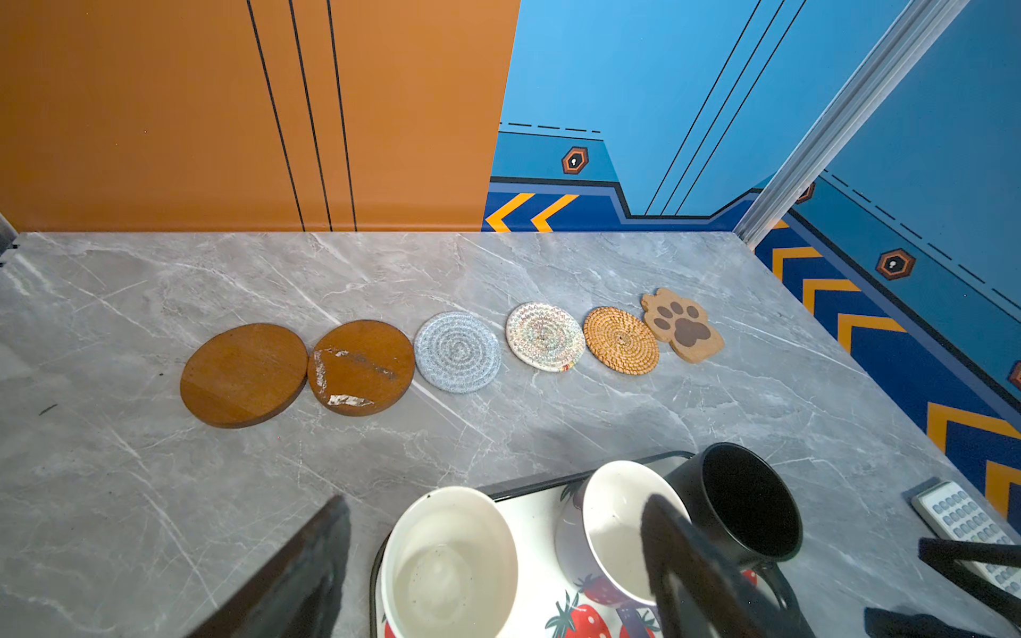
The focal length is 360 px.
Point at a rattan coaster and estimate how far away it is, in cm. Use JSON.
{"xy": [622, 342], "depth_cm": 49.0}
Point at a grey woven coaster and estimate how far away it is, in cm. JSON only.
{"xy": [455, 342], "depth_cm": 43.4}
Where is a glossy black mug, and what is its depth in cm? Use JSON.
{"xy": [735, 495], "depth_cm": 32.6}
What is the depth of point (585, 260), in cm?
59.5
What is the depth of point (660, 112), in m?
0.55
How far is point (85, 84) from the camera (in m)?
0.36
